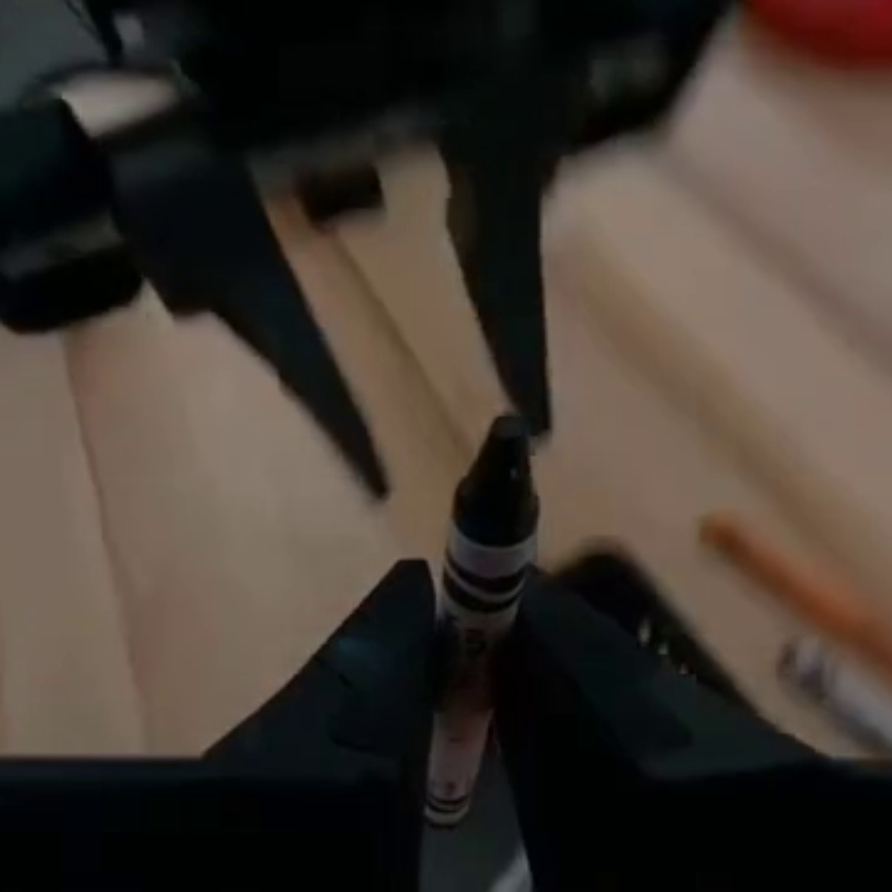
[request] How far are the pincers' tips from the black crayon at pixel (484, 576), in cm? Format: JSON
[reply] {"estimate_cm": 2.7}
